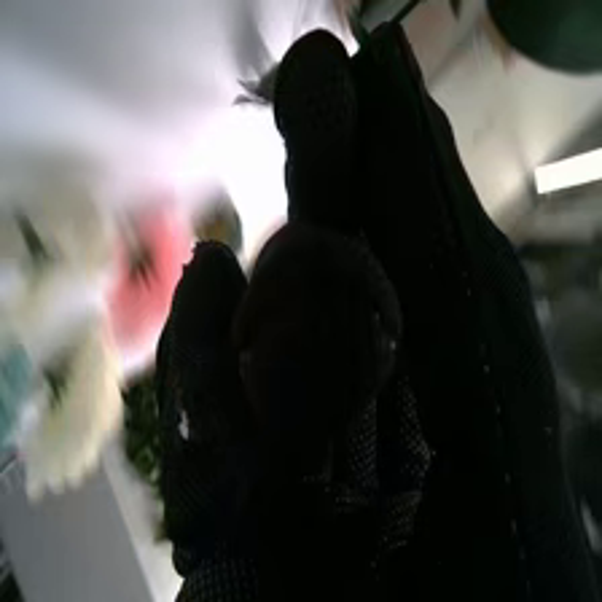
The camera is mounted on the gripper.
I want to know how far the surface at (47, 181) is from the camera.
11.1 centimetres
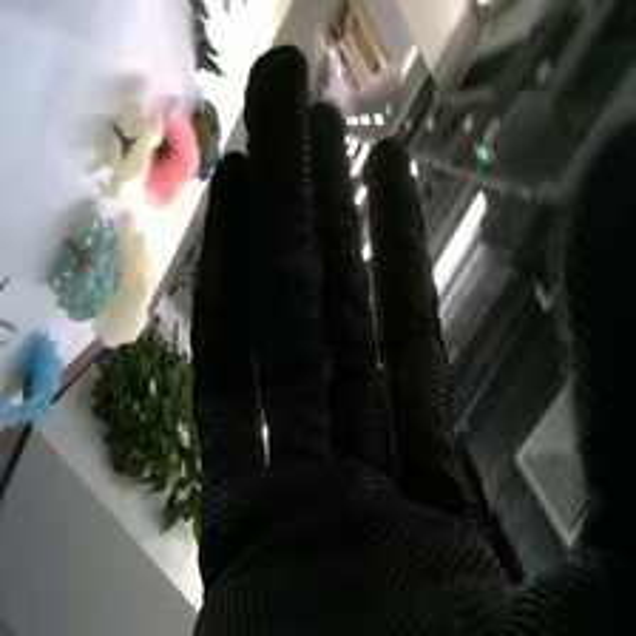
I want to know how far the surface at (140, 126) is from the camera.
24.0 centimetres
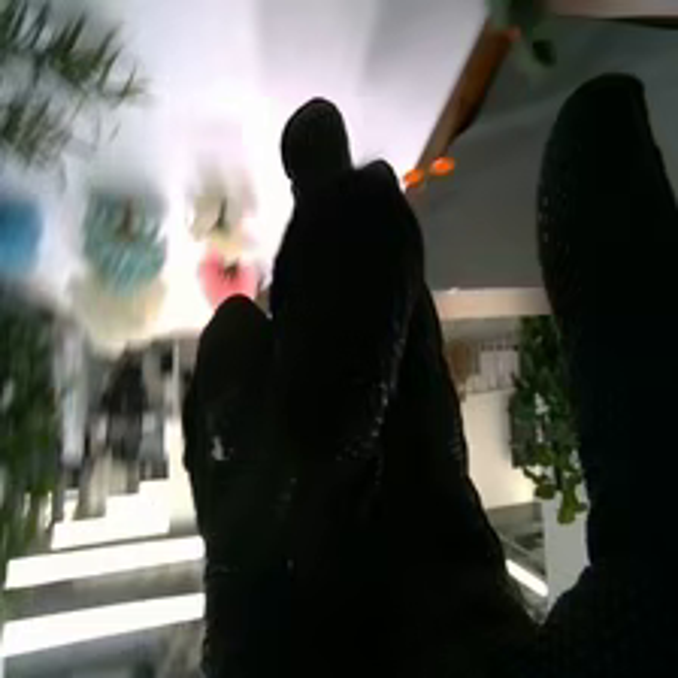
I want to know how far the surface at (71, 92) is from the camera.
13.6 centimetres
